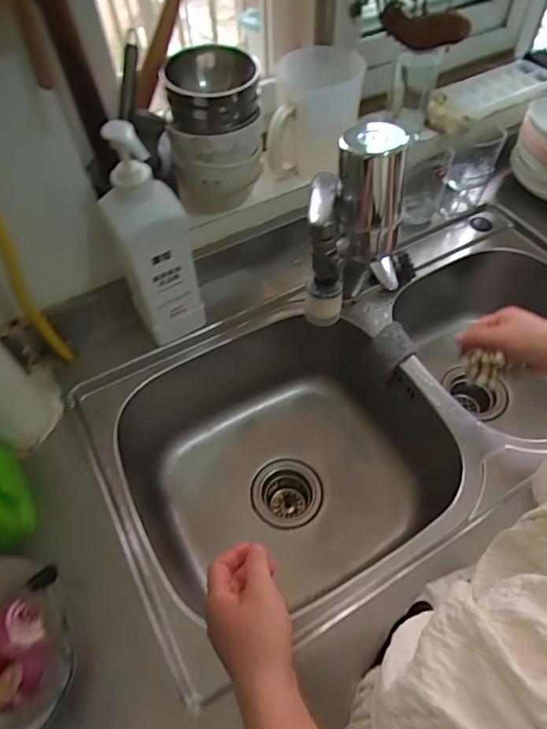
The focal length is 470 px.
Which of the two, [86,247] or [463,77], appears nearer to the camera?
[86,247]

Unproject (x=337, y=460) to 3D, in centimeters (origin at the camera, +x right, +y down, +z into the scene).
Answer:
(10.4, 15.6, 75.3)

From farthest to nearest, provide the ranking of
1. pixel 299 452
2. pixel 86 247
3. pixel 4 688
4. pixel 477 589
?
pixel 299 452 > pixel 86 247 > pixel 4 688 > pixel 477 589

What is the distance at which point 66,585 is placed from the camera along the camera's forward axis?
51.8 centimetres

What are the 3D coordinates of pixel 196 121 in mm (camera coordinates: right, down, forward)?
(-95, -300, 581)

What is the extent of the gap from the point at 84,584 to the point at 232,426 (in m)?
0.336

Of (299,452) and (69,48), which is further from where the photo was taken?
(299,452)

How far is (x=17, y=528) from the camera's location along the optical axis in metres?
0.506

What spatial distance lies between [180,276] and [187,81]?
0.909ft

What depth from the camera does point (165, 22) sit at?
0.669 metres

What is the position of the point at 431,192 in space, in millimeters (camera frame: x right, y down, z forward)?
(277, -301, 815)

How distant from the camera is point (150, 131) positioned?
579 mm

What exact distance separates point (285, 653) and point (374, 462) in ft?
1.455

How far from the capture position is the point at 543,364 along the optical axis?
491mm

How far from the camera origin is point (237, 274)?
74.8cm

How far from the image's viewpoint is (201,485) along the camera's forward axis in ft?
2.467

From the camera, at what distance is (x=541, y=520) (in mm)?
298

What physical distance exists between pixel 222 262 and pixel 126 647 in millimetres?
522

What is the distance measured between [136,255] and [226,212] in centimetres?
19.8

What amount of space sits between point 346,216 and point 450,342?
48.8 cm

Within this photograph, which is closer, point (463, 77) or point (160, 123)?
point (160, 123)

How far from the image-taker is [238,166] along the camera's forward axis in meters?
0.622

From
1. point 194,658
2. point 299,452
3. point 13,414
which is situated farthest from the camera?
point 299,452
